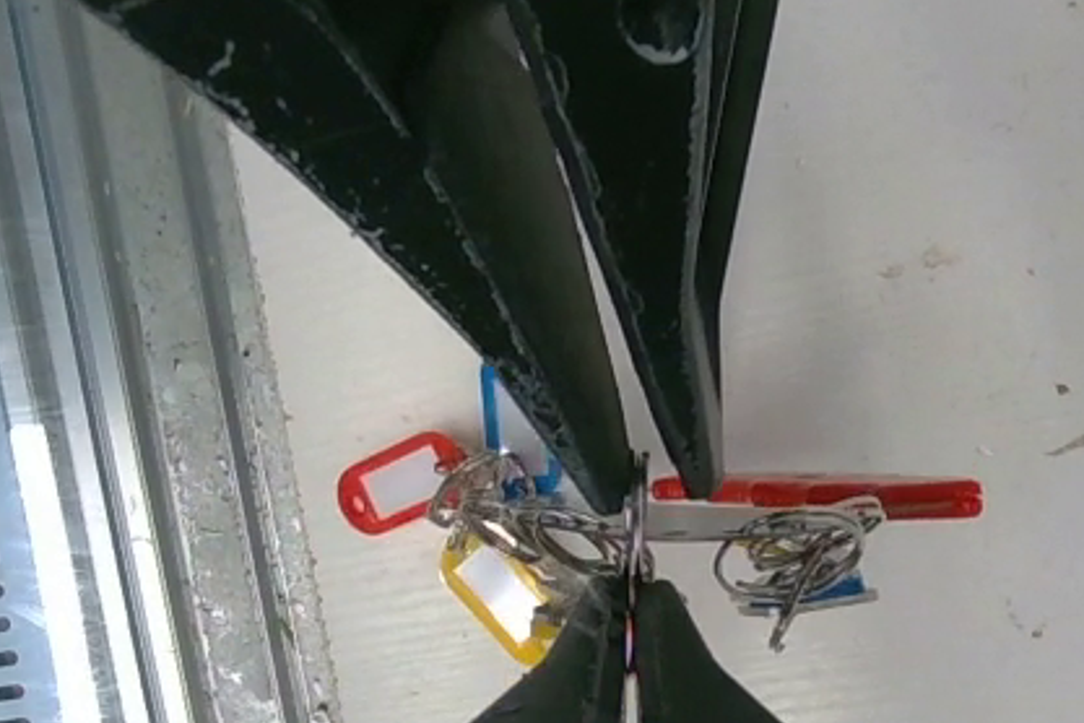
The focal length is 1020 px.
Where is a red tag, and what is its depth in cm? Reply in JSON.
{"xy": [388, 490], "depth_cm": 30.7}
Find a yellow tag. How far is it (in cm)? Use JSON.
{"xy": [503, 594], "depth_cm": 30.8}
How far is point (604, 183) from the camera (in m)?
0.11
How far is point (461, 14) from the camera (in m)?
0.12
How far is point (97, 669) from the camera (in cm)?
31.9
